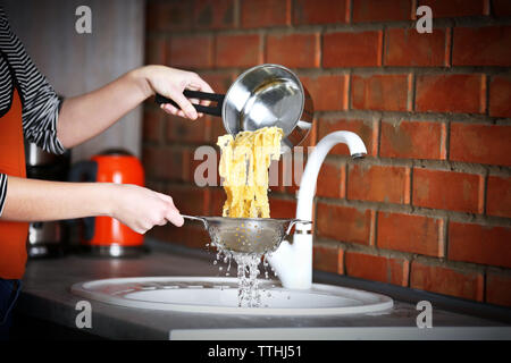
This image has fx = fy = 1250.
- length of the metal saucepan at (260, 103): 1.1 feet
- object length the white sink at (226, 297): 2.4 feet
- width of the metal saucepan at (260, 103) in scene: 0.5 feet
